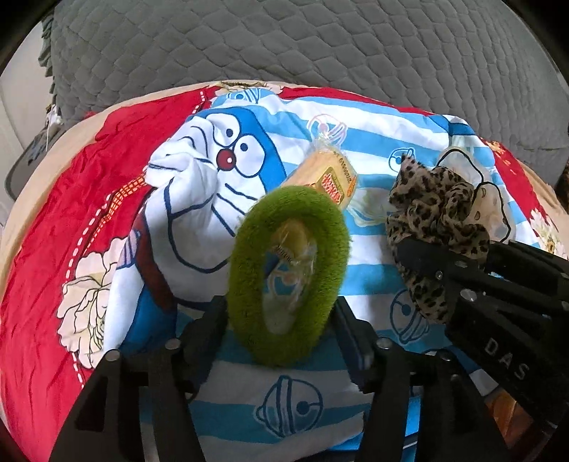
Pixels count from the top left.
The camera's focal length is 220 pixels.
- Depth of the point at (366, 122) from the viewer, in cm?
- 16.5 centimeters.
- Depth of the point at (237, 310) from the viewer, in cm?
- 9.4 centimeters.
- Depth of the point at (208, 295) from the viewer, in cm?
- 12.4 centimeters.
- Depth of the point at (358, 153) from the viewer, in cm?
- 17.9 centimeters.
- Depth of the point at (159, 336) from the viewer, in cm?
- 9.0 centimeters.
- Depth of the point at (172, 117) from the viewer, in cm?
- 21.2 centimeters.
